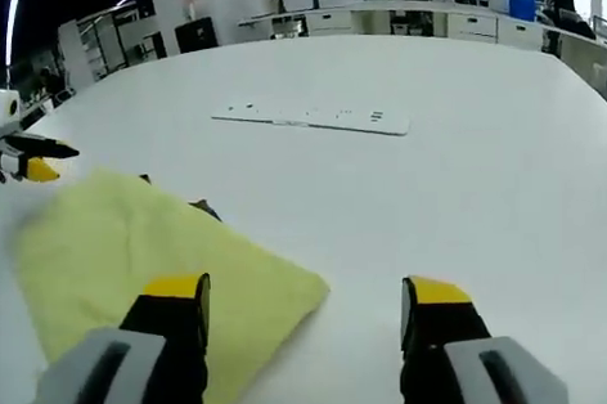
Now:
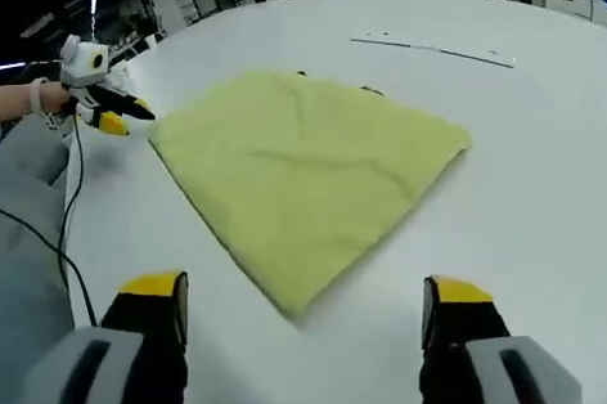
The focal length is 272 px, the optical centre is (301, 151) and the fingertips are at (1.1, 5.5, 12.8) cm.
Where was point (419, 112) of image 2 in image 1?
[256, 246]
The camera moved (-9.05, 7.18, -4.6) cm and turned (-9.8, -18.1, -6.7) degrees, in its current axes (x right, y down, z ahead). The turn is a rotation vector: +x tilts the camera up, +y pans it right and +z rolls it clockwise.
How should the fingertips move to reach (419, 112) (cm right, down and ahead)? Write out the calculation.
In image 1: (256, 246)
Lens distortion: too large to triangulate
Depth ≈ 23.9 cm
Right of the camera ≈ 11.2 cm
Down from the camera ≈ -3.7 cm
Offset = (right, down, depth) - fingertips = (11.2, -3.7, 23.9) - (1.1, 5.5, 12.8) = (10.1, -9.2, 11.1) cm
Between the fingers? no
